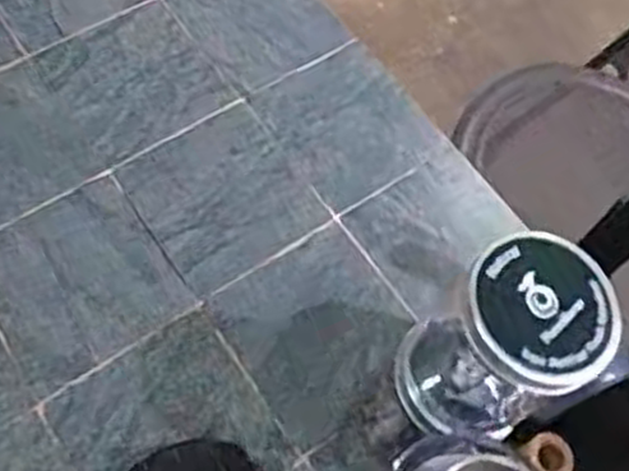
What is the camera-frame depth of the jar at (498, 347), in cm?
55.7
